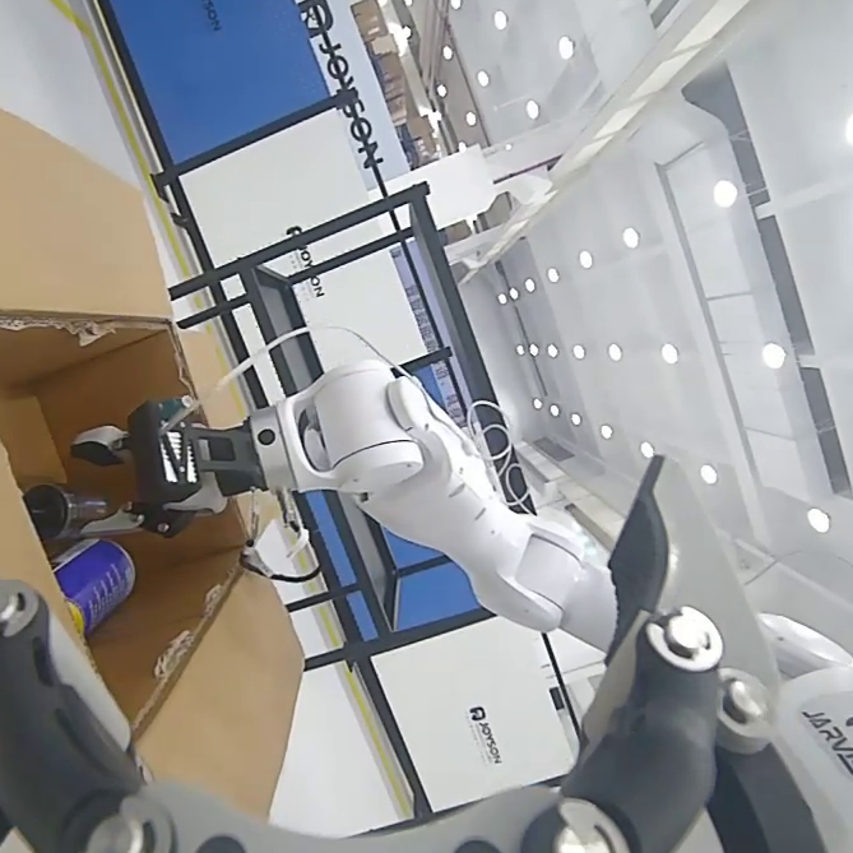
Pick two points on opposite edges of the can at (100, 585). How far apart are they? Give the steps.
Actual size: about 6.5 cm
Edge pixels: (82, 540), (111, 613)
Size in pixels = sqrt((111 - 82)^2 + (613 - 540)^2) = 79 px
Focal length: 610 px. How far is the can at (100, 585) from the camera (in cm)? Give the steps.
Depth = focal length * actual size / size in pixels = 610 * 6.5 / 79 = 50.2 cm
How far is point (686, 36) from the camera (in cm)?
399.4
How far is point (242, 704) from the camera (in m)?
0.437
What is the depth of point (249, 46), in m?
3.066
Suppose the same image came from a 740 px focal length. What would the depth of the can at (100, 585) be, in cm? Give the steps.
Depth = focal length * actual size / size in pixels = 740 * 6.5 / 79 = 60.9 cm
